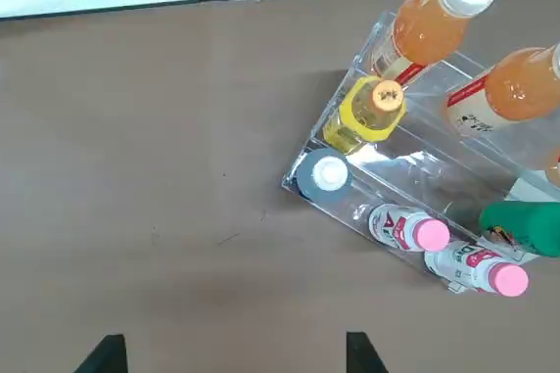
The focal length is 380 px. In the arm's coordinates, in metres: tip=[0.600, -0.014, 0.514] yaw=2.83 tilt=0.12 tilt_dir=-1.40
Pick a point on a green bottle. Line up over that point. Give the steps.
Green bottle: pixel (535, 226)
Where the gripper would land: (273, 231)
Error right in the picture: about 0.309 m
Error up in the picture: about 0.022 m
Picture right, in the arm's axes = (cos(yaw), sin(yaw)) = (cos(2.83), sin(2.83)) = (-0.952, 0.307)
Picture up, in the arm's axes = (-sin(yaw), cos(yaw)) = (-0.307, -0.952)
Move = error right * picture right + error up * picture up = 0.309 * (-0.952, 0.307) + 0.022 * (-0.307, -0.952) = (-0.301, 0.074) m
Target = tip + move = (0.600, -0.014) + (-0.301, 0.074) = (0.299, 0.060) m
Distance to move = sqrt((-0.301)^2 + 0.074^2) = 0.310 m
Lined up before moving (within 0.02 m)? 0.310 >= 0.02, so no
